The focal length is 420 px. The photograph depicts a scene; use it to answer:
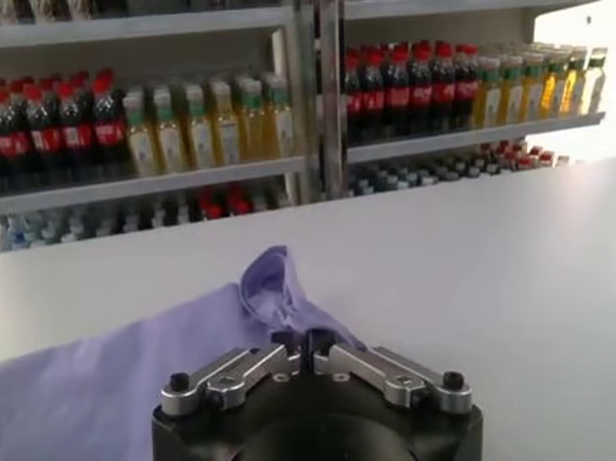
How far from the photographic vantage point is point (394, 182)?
1280 millimetres

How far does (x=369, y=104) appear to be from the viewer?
1.132 meters

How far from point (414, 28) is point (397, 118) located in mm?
474

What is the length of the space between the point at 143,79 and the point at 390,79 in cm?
72.4

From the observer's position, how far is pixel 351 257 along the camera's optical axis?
0.454m

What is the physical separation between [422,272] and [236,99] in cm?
80.7

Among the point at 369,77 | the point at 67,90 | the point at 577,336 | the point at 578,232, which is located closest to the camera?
the point at 577,336

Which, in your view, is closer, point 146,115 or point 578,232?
point 578,232

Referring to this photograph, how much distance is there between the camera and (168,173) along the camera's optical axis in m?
1.029

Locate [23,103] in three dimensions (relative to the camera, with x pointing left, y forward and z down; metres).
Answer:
(0.652, 0.899, -0.292)

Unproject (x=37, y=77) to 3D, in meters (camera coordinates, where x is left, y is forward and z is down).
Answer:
(0.794, 1.153, -0.450)

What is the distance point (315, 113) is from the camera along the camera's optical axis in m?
0.981

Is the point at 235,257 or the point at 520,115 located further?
the point at 520,115

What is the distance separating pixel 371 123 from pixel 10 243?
104.3 centimetres

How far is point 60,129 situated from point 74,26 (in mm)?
226

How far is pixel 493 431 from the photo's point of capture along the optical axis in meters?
0.260

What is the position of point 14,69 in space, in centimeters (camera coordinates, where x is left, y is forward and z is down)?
(84.5, 112.9, -46.4)

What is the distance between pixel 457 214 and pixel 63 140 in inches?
34.53

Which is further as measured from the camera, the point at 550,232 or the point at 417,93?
the point at 417,93

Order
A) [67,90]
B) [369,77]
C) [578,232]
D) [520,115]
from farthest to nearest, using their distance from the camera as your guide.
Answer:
[520,115] → [369,77] → [67,90] → [578,232]

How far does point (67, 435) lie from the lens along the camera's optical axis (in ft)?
0.819

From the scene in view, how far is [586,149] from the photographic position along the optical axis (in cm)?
161.6

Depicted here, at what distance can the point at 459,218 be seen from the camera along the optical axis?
1.745ft
